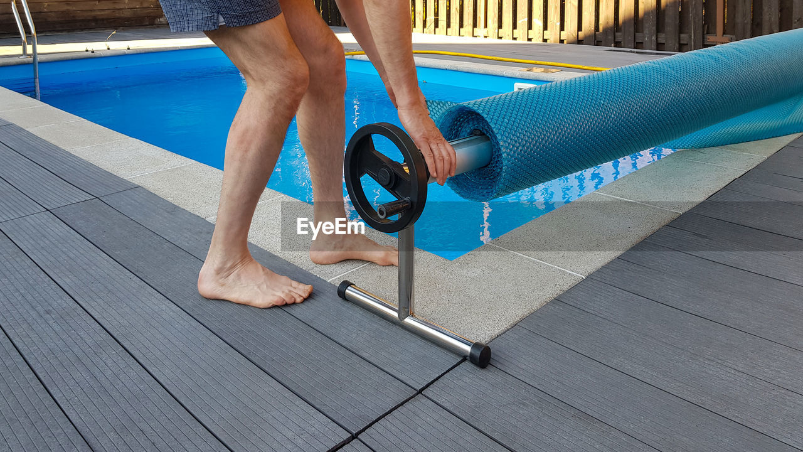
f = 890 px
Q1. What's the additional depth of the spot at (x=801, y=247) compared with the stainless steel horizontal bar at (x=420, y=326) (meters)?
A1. 0.38 m.

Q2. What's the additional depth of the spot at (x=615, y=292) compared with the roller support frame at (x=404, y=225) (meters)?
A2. 0.31 m.

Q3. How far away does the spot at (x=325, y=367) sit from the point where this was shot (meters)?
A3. 1.77 m.

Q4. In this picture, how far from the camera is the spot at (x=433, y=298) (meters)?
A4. 2.03 m.

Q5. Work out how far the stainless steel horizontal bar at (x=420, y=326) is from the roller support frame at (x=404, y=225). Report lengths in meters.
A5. 0.26 m.

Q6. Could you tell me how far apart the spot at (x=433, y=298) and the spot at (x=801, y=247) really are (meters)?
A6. 0.96 m.

